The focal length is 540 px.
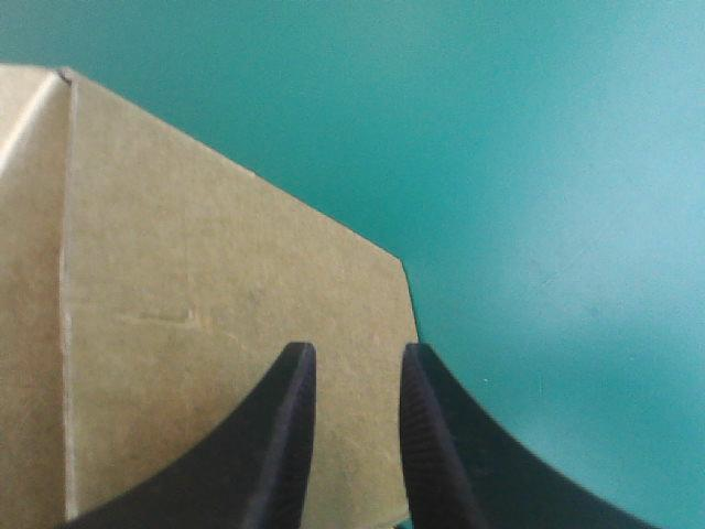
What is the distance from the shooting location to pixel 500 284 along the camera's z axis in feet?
0.795

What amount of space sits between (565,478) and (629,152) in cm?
19.0

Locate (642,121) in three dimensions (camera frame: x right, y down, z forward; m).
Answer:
(0.120, -0.048, 0.226)

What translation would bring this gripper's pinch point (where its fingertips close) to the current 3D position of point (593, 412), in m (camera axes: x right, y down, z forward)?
(0.094, 0.037, 0.095)

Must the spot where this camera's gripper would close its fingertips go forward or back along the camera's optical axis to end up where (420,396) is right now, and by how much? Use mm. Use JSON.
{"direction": "back", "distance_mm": 27}

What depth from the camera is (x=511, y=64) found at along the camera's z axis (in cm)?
25.7

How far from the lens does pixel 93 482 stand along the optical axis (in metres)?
0.087

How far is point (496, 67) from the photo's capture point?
0.261 metres

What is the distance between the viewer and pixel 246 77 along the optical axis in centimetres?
33.7

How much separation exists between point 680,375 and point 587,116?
0.363 feet

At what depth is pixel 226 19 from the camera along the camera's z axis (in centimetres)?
35.4

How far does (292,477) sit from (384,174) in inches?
8.05

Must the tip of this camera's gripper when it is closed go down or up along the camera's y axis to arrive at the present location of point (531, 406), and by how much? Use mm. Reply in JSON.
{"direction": "down", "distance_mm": 37}

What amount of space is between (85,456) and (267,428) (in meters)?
0.030

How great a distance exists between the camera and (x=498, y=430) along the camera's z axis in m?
0.085

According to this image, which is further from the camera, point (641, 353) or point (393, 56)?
point (393, 56)

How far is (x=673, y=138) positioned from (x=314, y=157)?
171mm

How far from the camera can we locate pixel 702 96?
0.218 metres

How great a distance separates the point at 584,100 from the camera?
0.239 m

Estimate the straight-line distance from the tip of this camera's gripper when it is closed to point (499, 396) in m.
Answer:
0.133

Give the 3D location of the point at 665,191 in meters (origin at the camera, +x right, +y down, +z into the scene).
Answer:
(0.125, -0.019, 0.218)

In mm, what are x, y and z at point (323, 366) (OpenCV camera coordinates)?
(-8, 38, 164)

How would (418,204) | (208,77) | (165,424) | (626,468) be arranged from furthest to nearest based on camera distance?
(208,77), (418,204), (626,468), (165,424)

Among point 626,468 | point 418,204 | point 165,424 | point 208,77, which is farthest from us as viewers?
point 208,77

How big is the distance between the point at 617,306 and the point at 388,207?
113 millimetres

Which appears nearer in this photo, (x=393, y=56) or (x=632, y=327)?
(x=632, y=327)
